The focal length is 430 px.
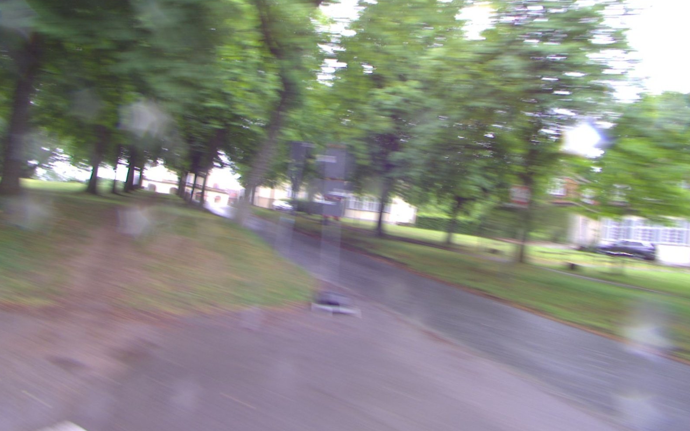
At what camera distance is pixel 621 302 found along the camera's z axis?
1058cm

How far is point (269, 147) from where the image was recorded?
1109 centimetres

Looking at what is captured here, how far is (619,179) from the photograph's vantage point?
19219 millimetres

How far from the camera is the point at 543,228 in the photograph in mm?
44918

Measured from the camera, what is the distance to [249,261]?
8781mm

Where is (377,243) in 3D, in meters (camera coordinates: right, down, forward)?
(1.62, 1.36, 21.73)

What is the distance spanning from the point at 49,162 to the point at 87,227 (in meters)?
82.1

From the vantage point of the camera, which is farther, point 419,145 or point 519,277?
point 419,145

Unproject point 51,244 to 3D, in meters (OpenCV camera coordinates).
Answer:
(-4.89, 0.46, 7.07)

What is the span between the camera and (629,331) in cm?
951

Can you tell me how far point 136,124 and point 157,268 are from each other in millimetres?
8286

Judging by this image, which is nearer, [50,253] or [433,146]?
[50,253]

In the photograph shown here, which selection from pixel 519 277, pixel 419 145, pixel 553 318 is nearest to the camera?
pixel 553 318

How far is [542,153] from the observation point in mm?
16245

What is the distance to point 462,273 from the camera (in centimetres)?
1542

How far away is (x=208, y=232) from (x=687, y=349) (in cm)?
986

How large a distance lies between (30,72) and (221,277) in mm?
6076

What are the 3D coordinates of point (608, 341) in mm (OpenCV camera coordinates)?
(5132, 2371, 8531)

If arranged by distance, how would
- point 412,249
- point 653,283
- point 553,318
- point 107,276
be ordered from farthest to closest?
point 412,249 → point 653,283 → point 553,318 → point 107,276

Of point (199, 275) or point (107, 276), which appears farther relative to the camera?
point (199, 275)

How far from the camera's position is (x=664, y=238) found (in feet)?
119

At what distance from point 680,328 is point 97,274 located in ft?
36.7

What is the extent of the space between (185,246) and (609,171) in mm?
18613
